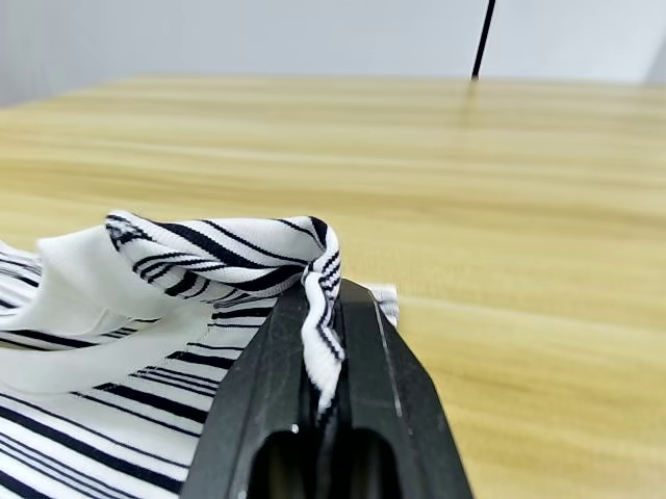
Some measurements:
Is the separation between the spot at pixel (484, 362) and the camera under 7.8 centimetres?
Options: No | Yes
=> No
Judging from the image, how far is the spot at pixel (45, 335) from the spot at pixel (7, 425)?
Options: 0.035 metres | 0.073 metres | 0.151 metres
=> 0.035 metres
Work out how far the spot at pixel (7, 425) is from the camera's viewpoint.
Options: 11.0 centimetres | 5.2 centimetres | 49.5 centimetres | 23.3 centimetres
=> 11.0 centimetres
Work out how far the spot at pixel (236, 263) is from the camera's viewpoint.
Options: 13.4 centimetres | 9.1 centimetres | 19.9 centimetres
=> 9.1 centimetres
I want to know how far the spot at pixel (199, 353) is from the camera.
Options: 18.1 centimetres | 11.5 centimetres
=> 11.5 centimetres
